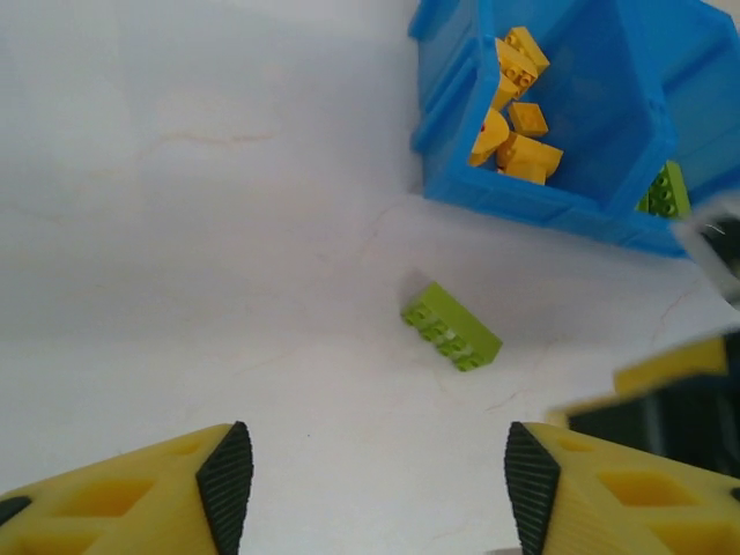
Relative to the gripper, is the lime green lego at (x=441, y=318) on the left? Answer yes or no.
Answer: no
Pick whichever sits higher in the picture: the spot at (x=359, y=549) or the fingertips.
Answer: In the picture, the fingertips appear higher than the spot at (x=359, y=549).
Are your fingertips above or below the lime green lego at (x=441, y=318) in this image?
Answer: In the image, the fingertips are below the lime green lego at (x=441, y=318).
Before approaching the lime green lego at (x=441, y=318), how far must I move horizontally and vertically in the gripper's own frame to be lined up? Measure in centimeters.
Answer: The alignment correction needed for the lime green lego at (x=441, y=318) in the tool frame is 4.3 cm right and 8.1 cm down.
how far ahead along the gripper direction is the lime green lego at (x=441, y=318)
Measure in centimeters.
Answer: Counting only the direction the gripper points, the lime green lego at (x=441, y=318) is ahead of the jaw tips by 18.7 cm.
